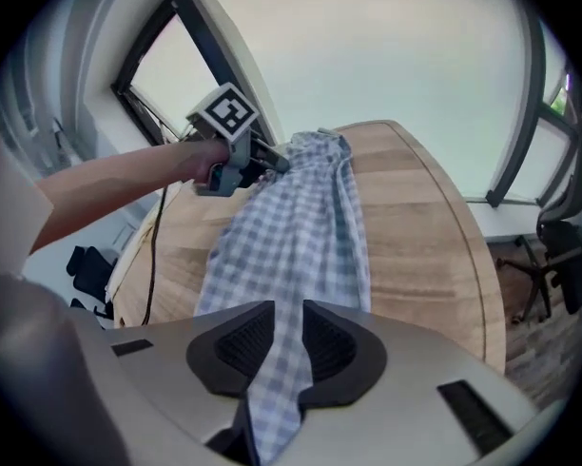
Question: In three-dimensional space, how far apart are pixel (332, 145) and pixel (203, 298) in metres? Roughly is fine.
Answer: 0.35 m

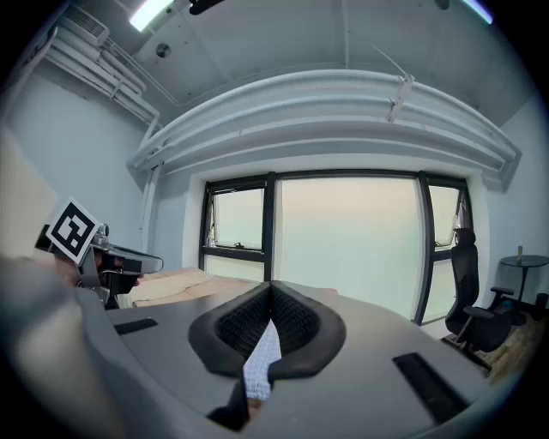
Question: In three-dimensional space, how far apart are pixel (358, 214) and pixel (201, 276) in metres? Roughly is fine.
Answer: 1.56 m

